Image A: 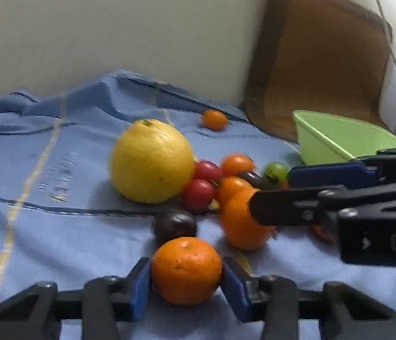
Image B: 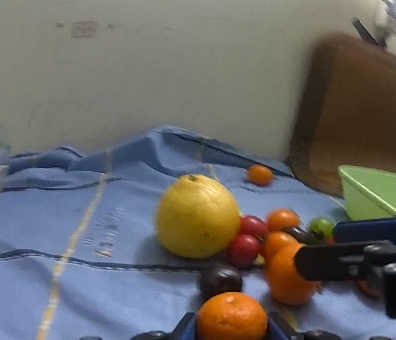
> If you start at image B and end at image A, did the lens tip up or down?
Down
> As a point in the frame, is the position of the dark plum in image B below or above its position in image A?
Below
